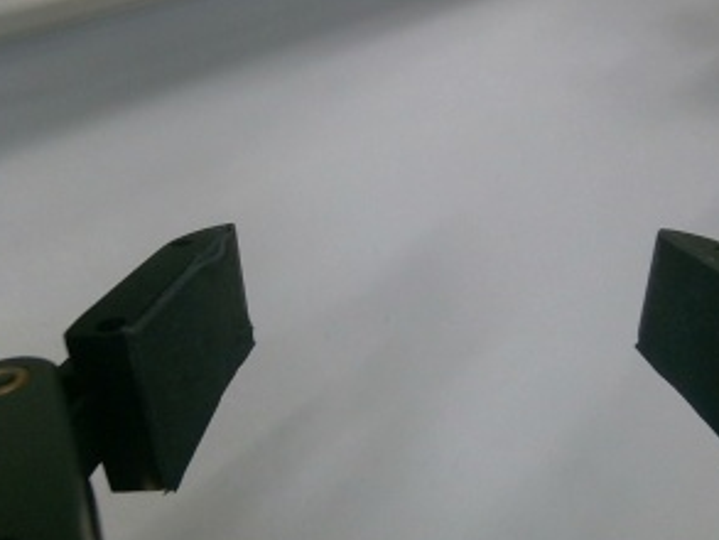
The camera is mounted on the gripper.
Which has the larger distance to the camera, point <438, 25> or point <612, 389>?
point <438, 25>
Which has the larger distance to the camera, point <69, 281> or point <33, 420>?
point <69, 281>
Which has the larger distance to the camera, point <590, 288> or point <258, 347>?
point <590, 288>
